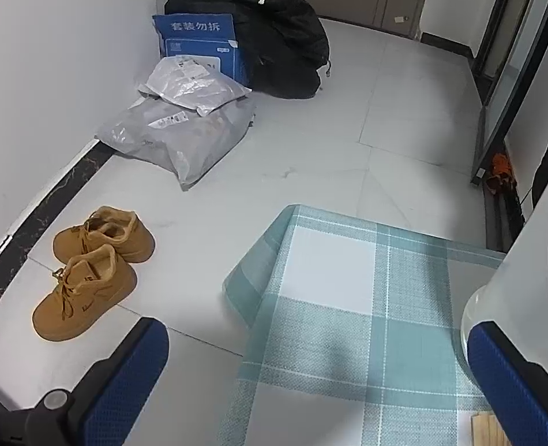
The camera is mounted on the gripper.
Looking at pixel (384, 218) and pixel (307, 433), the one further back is pixel (384, 218).
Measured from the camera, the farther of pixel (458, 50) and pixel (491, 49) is pixel (458, 50).
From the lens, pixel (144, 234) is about 0.778 meters away.
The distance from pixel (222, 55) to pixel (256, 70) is 0.149 meters.
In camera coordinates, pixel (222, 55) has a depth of 1.080 meters.
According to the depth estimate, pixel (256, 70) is 1.180 meters from the camera.
